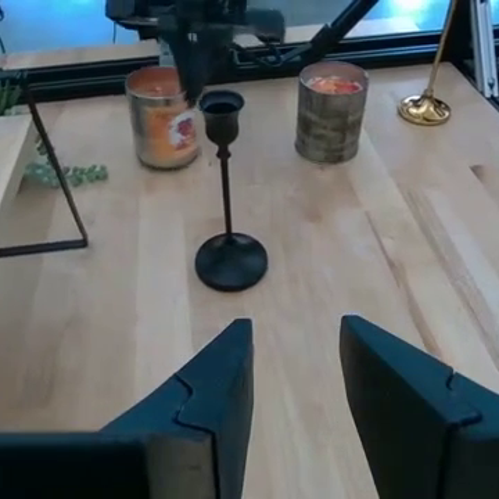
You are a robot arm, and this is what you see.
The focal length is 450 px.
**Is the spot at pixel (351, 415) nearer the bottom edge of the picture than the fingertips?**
Yes.

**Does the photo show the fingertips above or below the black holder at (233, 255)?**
The fingertips appear below the black holder at (233, 255) in the photo.

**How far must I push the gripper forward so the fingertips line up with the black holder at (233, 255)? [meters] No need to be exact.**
Around 0.30 m to go.

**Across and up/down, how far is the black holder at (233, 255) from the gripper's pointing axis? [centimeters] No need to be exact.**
Shift 3 cm to the left and 9 cm down.

